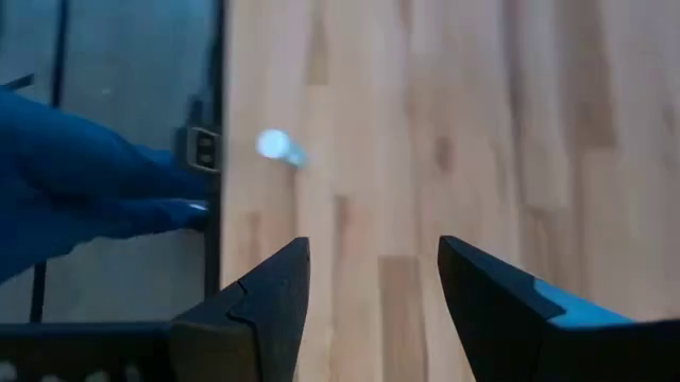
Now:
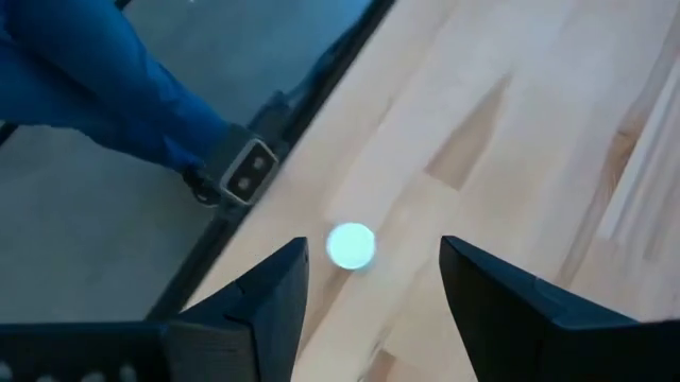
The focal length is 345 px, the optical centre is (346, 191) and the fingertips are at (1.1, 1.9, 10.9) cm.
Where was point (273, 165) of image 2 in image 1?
[216, 139]
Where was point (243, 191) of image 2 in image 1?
[208, 163]
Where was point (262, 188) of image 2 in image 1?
[218, 157]
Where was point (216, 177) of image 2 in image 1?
[185, 161]
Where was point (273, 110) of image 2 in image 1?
[195, 107]
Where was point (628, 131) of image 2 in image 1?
out of view
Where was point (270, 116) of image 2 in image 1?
[195, 111]
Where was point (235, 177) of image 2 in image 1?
[198, 156]
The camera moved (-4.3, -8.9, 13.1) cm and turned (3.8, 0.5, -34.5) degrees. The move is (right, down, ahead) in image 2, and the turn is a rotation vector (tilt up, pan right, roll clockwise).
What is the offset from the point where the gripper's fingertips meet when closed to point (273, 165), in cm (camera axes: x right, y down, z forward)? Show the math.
In image 1: (216, 139)
Lens distortion: small
Corrected for the turn = (216, 139) rotated by (-3.8, -0.5, 34.5) degrees = (260, 96)
Shift in y = 96 - 165 = -69 px
Pixels from centre = 96 - 191 = -95 px
Depth = (focal length * move down - pixels from centre * move ahead) / shift = (345 * (-8.9) - (-95) * 13.1) / (-69) = (-3070.5 - (-1244.5)) / (-69) = -1826 / (-69) = 26.5 cm
Right of the camera = (x - centre x) * depth / focal length = (273 - 346) * 26.5 / 345 = -5.6 cm
Down from the camera = (y - centre y) * depth / focal length = (165 - 191) * 26.5 / 345 = -2.0 cm
Offset = (right, down, depth) - fingertips = (-5.6, -2.0, 26.5) - (1.1, 1.9, 10.9) = (-6.7, -3.9, 15.6) cm
Between the fingers? no
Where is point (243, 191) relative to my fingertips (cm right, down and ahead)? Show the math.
In image 1: (208, 163)
Lens distortion: small
Corrected for the turn = (208, 163) rotated by (-3.8, -0.5, 34.5) degrees = (239, 111)
Shift in y = 111 - 191 = -80 px
Pixels from centre = 111 - 191 = -80 px
Depth = (focal length * move down - pixels from centre * move ahead) / shift = (345 * (-8.9) - (-80) * 13.1) / (-80) = (-3070.5 - (-1048)) / (-80) = -2022.5 / (-80) = 25.3 cm
Right of the camera = (x - centre x) * depth / focal length = (243 - 346) * 25.3 / 345 = -7.6 cm
Down from the camera = (y - centre y) * depth / focal length = (191 - 191) * 25.3 / 345 = 0.0 cm
Offset = (right, down, depth) - fingertips = (-7.6, 0.0, 25.3) - (1.1, 1.9, 10.9) = (-8.7, -1.9, 14.4) cm
Between the fingers? no
